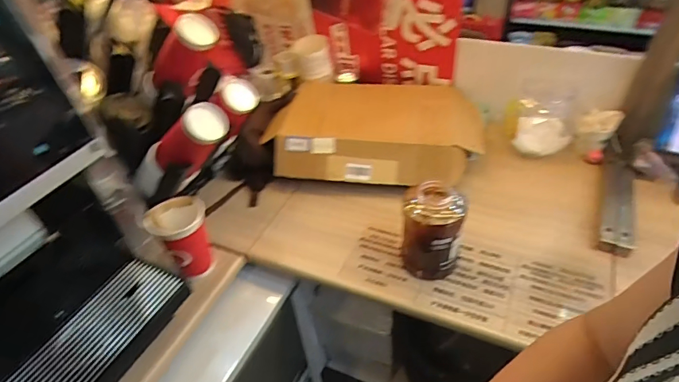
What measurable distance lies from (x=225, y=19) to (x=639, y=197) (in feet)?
3.055

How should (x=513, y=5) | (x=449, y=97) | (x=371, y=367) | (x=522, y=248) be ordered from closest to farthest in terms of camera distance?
(x=522, y=248)
(x=449, y=97)
(x=371, y=367)
(x=513, y=5)

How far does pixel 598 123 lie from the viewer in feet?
2.889

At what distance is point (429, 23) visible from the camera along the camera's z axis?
942mm

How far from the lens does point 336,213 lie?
0.851 m

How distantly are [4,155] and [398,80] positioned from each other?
2.981 feet

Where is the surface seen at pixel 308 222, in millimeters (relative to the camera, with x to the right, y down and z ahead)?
(-61, 63, 850)

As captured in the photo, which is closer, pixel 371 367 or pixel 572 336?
pixel 572 336

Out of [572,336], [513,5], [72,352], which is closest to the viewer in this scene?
[572,336]

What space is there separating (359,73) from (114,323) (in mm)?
763

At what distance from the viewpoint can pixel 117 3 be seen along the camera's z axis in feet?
2.591

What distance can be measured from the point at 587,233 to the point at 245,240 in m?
0.631

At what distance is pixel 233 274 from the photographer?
2.549ft

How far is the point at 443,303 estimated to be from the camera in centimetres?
68.5

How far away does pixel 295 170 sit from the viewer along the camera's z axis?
886 millimetres

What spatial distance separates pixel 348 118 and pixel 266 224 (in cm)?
34.6

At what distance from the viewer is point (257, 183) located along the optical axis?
0.905m

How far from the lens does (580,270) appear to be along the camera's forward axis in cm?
71.6

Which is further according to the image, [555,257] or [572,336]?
[555,257]

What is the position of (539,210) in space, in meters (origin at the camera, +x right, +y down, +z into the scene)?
(0.383, 0.038, 0.828)

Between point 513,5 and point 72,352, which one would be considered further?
point 513,5

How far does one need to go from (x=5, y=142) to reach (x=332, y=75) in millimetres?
742

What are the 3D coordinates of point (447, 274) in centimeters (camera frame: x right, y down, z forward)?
(18.1, 14.0, 72.0)
